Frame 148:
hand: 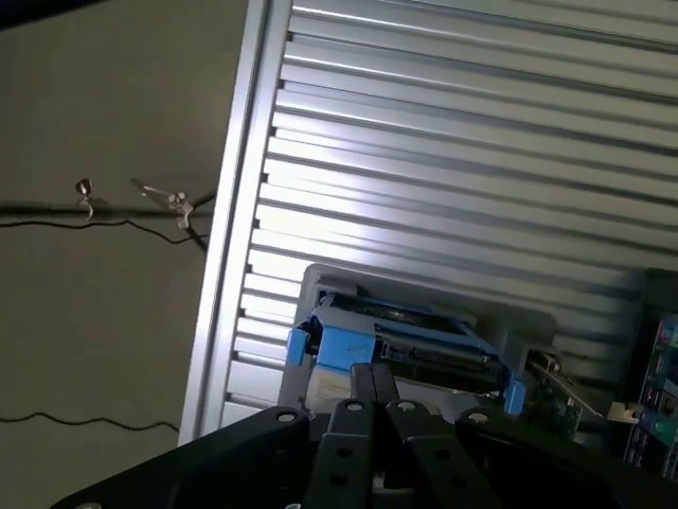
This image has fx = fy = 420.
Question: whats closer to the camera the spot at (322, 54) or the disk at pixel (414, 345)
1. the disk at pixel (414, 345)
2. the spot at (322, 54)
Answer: 1.

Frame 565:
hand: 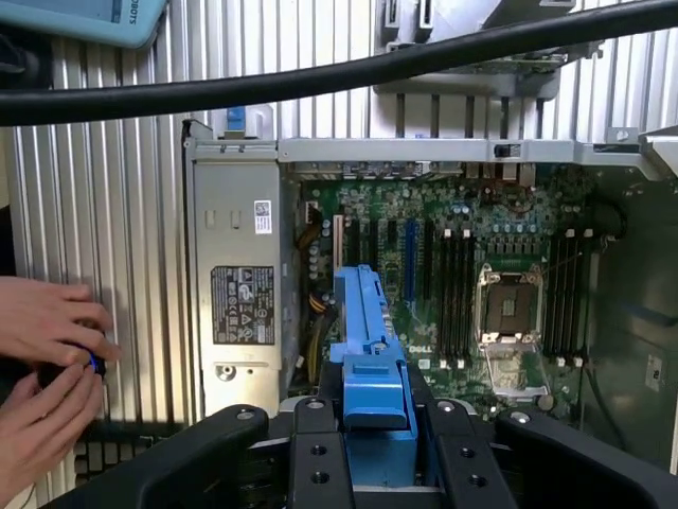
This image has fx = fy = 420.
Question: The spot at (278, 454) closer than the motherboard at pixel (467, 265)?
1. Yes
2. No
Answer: 1.

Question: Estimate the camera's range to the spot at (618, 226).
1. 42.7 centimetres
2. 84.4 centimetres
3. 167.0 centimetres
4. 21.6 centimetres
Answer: 1.

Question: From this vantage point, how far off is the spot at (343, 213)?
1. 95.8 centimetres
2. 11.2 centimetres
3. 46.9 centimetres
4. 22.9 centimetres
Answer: 3.

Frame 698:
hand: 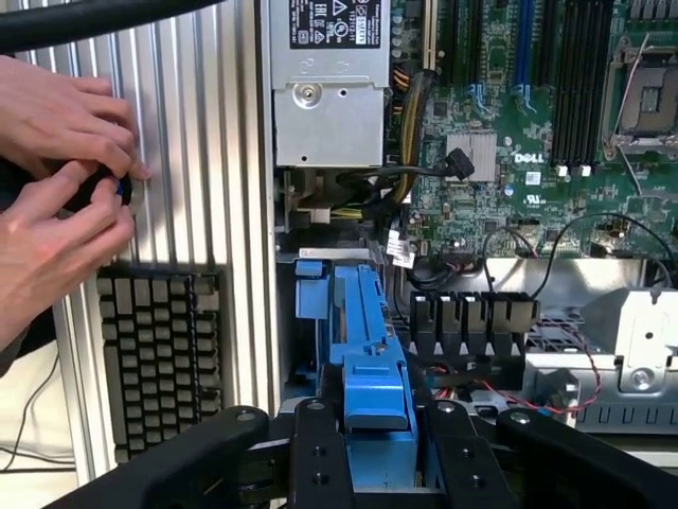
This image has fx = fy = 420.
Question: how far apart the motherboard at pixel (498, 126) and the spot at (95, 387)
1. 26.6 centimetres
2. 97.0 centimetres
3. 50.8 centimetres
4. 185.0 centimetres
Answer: 3.

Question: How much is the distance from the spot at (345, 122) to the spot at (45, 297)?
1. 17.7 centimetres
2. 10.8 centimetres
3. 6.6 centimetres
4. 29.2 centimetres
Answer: 4.

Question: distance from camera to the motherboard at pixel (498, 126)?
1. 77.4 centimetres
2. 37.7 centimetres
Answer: 2.

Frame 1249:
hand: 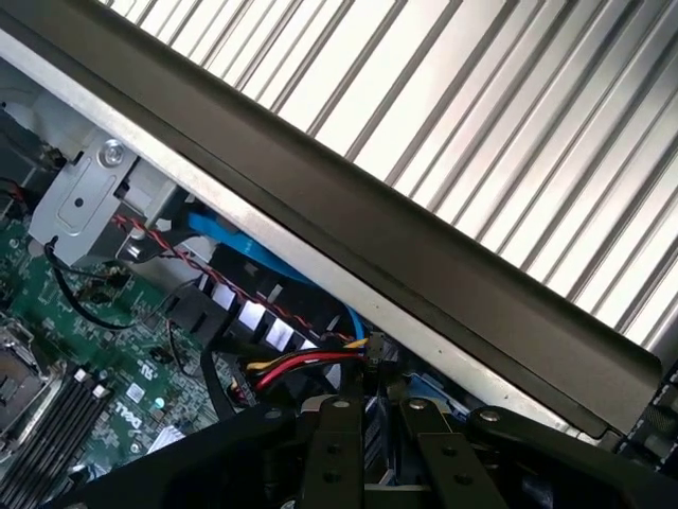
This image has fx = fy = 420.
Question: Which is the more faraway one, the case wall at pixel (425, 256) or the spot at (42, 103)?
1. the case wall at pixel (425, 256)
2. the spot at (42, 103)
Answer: 2.

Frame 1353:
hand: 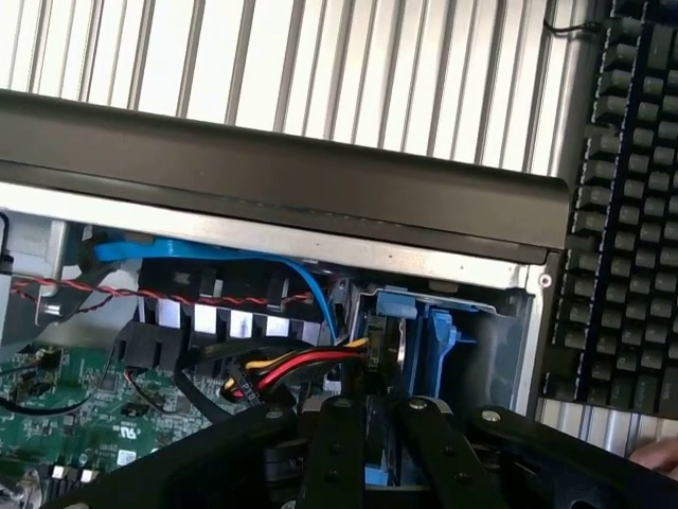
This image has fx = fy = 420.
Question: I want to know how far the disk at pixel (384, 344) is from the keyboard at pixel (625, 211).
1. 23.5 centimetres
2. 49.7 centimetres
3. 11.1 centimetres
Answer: 1.

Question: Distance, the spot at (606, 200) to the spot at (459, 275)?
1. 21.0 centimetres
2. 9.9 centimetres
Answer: 1.

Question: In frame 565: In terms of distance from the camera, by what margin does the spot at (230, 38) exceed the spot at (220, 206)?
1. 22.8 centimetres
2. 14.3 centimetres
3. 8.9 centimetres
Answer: 2.

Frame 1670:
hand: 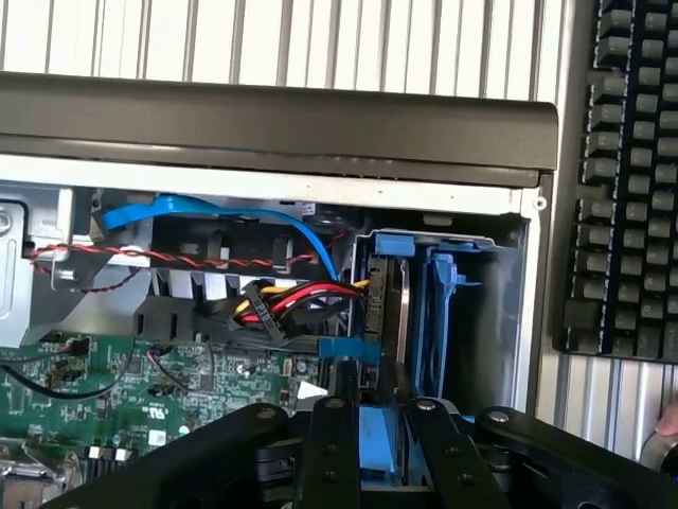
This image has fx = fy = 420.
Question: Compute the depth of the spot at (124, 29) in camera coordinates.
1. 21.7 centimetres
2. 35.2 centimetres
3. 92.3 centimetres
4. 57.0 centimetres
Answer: 2.

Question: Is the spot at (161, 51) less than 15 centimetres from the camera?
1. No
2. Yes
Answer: 1.

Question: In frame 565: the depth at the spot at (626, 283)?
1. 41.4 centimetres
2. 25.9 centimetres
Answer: 1.

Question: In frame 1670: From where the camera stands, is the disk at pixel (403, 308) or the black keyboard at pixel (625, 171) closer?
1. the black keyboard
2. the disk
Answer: 2.

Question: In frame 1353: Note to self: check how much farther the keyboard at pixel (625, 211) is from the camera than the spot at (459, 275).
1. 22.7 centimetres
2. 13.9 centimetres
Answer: 2.

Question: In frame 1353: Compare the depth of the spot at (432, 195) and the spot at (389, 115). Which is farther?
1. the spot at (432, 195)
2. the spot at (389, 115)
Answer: 2.

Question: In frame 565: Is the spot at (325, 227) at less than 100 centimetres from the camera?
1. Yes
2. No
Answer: 1.

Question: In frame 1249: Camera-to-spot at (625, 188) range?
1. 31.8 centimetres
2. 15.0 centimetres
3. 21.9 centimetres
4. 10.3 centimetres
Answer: 1.

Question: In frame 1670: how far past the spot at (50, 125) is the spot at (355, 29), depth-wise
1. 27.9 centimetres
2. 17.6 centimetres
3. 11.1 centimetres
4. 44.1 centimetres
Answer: 2.

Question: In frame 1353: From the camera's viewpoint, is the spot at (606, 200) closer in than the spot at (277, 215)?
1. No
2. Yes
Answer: 1.

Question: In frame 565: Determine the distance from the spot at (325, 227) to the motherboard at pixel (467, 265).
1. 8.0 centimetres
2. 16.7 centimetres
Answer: 2.

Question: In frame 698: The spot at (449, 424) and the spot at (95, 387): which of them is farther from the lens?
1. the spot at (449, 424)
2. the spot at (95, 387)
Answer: 2.

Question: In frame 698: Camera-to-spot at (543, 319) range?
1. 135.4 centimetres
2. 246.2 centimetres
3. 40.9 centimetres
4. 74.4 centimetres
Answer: 3.

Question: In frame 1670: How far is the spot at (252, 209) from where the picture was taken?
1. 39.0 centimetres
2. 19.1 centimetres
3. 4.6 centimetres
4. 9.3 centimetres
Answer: 2.

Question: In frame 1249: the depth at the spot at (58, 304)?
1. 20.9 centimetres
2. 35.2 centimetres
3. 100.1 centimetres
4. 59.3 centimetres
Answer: 2.

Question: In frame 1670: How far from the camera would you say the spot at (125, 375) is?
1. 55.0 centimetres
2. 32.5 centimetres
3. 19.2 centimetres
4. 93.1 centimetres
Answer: 2.

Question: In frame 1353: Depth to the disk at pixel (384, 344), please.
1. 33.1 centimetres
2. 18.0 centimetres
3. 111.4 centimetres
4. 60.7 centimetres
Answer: 2.

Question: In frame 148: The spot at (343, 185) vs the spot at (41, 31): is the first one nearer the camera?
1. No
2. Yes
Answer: 2.

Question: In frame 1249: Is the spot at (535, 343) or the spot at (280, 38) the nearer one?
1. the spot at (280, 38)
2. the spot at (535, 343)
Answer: 2.

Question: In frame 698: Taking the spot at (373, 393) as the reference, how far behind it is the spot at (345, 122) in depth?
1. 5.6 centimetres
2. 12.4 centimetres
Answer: 2.

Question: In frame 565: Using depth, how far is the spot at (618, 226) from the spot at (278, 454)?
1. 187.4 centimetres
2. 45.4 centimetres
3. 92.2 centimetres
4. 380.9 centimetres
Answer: 2.

